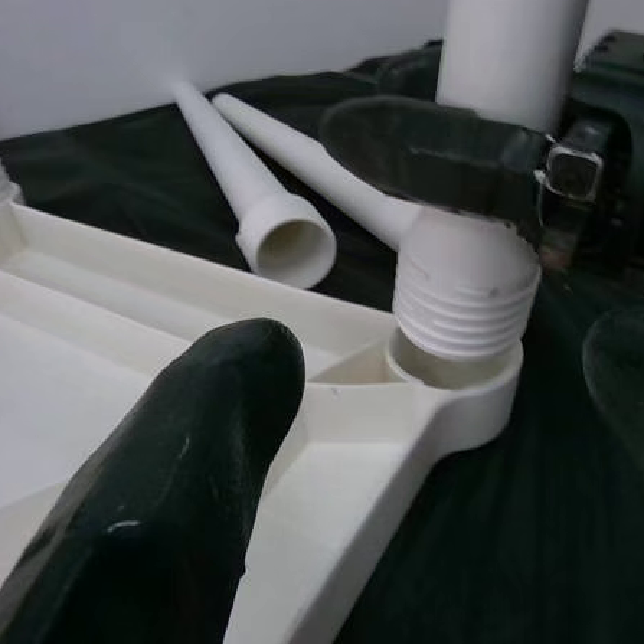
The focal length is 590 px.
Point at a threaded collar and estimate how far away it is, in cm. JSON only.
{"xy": [464, 291], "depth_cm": 20.8}
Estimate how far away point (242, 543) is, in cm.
7.2
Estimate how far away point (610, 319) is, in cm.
9.6
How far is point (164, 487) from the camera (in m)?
0.058
